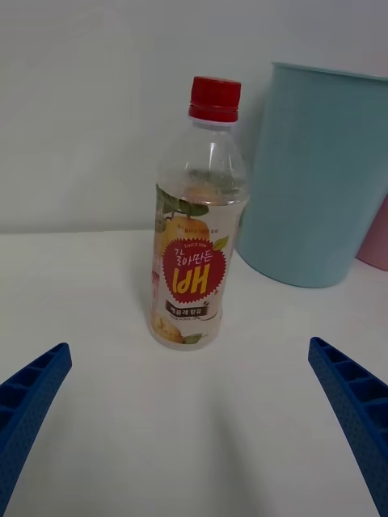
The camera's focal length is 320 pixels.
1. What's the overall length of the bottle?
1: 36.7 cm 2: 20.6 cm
2
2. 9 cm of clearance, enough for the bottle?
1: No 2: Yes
2
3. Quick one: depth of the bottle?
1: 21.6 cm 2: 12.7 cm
1
